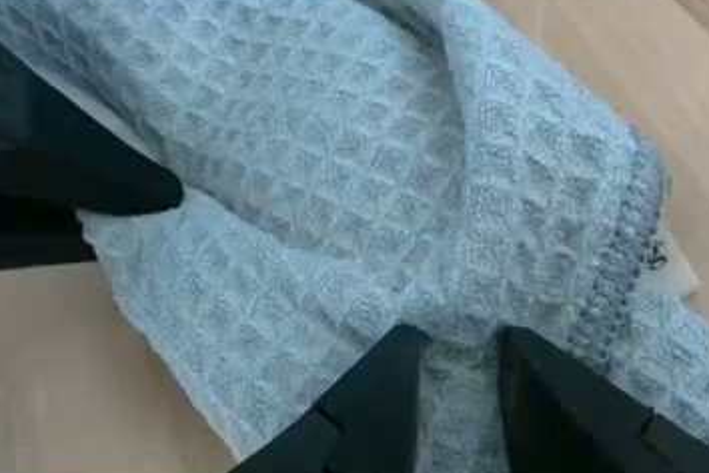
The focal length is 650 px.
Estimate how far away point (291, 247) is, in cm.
12.3
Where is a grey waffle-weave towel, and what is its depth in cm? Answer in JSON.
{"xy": [359, 159], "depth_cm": 12.2}
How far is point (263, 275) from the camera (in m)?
0.119
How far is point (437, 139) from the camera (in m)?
0.121
